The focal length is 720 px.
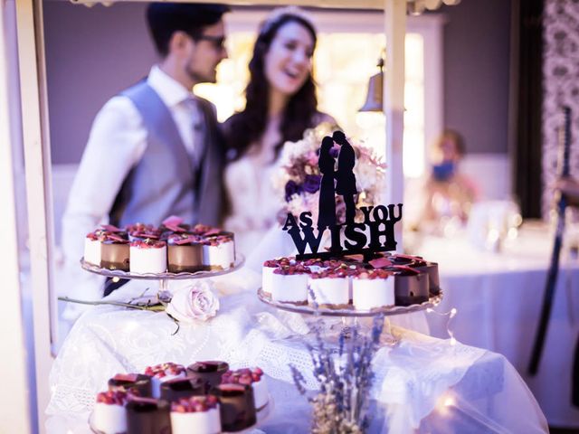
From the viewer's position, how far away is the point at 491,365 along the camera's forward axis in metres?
2.20

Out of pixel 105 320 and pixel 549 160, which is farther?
pixel 549 160

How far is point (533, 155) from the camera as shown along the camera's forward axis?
273 inches

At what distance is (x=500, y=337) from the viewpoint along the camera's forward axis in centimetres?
425

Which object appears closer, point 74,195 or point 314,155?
point 314,155

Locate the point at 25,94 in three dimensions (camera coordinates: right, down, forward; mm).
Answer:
(-1017, -473, 2795)

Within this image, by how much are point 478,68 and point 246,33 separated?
234cm

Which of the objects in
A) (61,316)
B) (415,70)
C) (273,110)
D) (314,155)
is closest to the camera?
(314,155)

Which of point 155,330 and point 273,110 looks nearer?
point 155,330

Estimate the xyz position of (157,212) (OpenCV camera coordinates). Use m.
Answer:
(-0.81, -0.03, 4.45)

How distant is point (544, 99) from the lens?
6750mm

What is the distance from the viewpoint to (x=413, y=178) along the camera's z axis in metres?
6.79

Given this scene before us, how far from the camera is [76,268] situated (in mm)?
3986

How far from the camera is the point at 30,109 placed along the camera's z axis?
9.18 ft

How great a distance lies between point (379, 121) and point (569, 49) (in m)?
1.79

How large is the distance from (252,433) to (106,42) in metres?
3.94

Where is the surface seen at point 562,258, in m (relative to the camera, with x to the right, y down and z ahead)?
(1.60, 0.24, 4.26)

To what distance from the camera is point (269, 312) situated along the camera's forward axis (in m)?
2.66

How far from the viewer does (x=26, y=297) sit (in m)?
3.95

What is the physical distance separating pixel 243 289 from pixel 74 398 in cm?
81

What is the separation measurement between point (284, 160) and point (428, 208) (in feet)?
9.08

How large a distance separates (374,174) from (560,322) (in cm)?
213

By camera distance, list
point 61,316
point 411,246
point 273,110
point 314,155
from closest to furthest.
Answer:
point 314,155 < point 61,316 < point 411,246 < point 273,110
